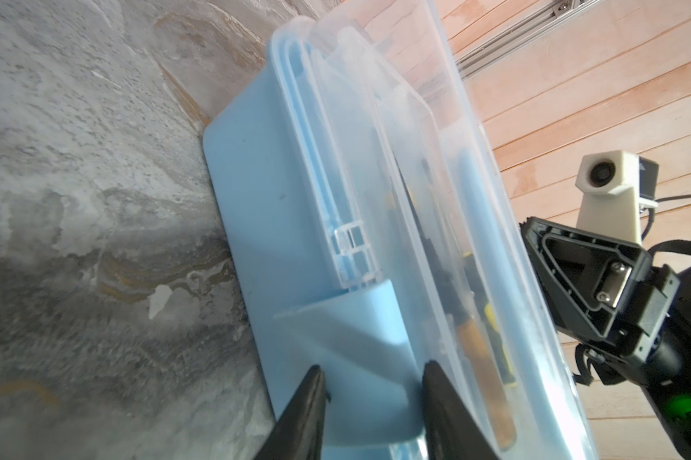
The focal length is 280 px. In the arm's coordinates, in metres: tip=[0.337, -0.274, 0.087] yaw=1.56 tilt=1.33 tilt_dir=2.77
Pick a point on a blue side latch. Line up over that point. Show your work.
Blue side latch: pixel (362, 341)
Where the gripper would land: (370, 381)
Offset right in the picture ≈ -0.014 m
Offset up in the picture ≈ 0.008 m
Picture right, in the arm's axes = (cos(yaw), sin(yaw)) = (cos(1.56), sin(1.56)) = (0.011, 1.000)
Picture up, in the arm's axes = (-sin(yaw), cos(yaw)) = (-1.000, 0.011)
Move = offset right · picture right + offset up · picture up = -0.014 · (0.011, 1.000) + 0.008 · (-1.000, 0.011) = (-0.008, -0.014) m
Target = tip + move = (0.337, -0.274) + (-0.008, -0.014) = (0.329, -0.288) m
Distance to move = √((-0.008)² + (-0.014)²) = 0.016 m
Lined up before moving (within 0.02 m)? 0.016 < 0.02, so yes
